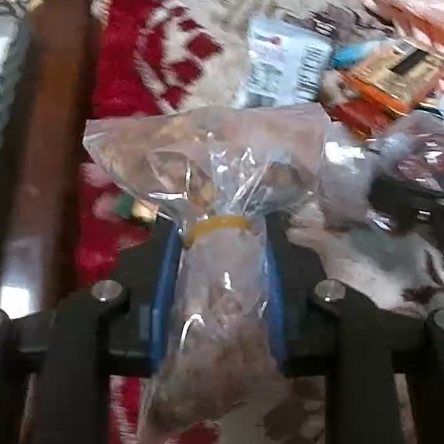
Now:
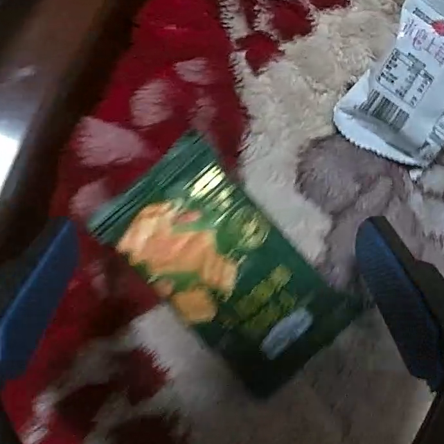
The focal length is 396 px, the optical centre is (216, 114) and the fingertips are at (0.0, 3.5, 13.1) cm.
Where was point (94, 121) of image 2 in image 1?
[90, 164]
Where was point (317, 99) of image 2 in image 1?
[218, 110]
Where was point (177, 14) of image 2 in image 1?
[116, 91]
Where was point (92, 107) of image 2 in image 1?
[85, 158]
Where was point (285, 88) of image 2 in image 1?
[196, 111]
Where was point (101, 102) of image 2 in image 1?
[89, 155]
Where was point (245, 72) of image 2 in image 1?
[170, 110]
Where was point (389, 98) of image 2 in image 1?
[260, 93]
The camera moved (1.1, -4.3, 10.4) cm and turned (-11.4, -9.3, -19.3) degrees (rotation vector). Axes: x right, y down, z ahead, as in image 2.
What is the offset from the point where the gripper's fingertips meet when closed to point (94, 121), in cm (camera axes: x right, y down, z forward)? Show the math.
In image 1: (90, 164)
Lens distortion: small
Corrected for the turn = (90, 164) rotated by (11.4, 9.3, 19.3) degrees = (161, 53)
Parallax in y = 53 - 121 = -68 px
Pixels from centre = 53 - 114 = -61 px
Depth = (focal length * move down - pixels from centre * move ahead) / parallax = (396 * (-4.3) - (-61) * 10.4) / (-68) = (-1702.8 - (-634.4)) / (-68) = -1068.4 / (-68) = 15.7 cm
Right of the camera ≈ -5.0 cm
Down from the camera ≈ 0.3 cm
Offset = (right, down, depth) - fingertips = (-5.0, 0.3, 15.7) - (0.0, 3.5, 13.1) = (-5.0, -3.2, 2.6) cm
Would closing now pinch that exact spot? no
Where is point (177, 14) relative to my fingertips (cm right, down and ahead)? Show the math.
In image 1: (116, 91)
Lens distortion: small
Corrected for the turn = (116, 91) rotated by (11.4, 9.3, 19.3) degrees = (205, -9)
Parallax in x = 205 - 177 = 28 px
Pixels from centre = 205 - 216 = -11 px
Depth = (focal length * move right - pixels from centre * move ahead) / parallax = (396 * 1.1 - (-11) * 10.4) / 28 = (435.6 - (-114.4)) / 28 = 550 / 28 = 19.6 cm
Right of the camera ≈ -2.0 cm
Down from the camera ≈ -5.1 cm
Offset = (right, down, depth) - fingertips = (-2.0, -5.1, 19.6) - (0.0, 3.5, 13.1) = (-2.0, -8.6, 6.5) cm
Would closing now pinch that exact spot? no
